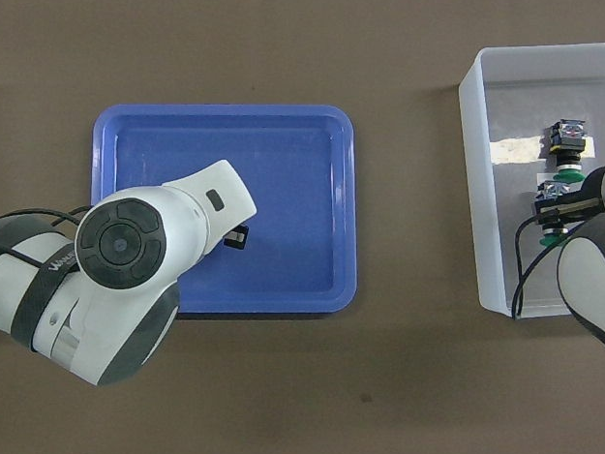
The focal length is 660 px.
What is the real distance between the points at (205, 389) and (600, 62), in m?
0.684
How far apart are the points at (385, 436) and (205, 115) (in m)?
0.475
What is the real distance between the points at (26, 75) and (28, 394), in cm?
42.2
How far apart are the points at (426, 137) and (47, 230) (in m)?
0.529
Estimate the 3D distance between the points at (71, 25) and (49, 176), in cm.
21.3
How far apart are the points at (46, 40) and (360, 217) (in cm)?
49.2
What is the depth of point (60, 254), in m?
0.571
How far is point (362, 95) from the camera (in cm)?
90.2
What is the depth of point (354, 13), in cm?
92.3
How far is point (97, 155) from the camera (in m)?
0.866
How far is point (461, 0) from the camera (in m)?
0.925
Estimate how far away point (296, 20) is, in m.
0.922
